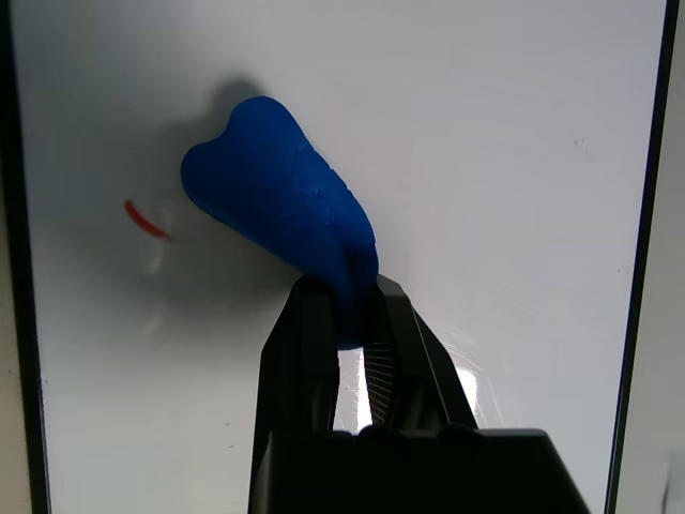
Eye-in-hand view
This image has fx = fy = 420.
Query: Let me know the depth of the blue eraser located at (284,214).
Result: Its depth is about 11.7 centimetres.
Query: Depth estimate for the surface at (289,132), please.
Result: Depth: 11.7 centimetres.
Query: Work out how far the surface at (76,111) is from the camera's viewpoint.
Result: 12.1 centimetres or so.
Query: Find the depth of the surface at (101,178).
Result: 12.7 centimetres, roughly.
Query: Quick one: depth of the surface at (45,211)?
Result: It's about 12.4 centimetres away.
Query: Estimate how far from the lens the surface at (274,221) is.
Result: It's about 11.8 centimetres away.
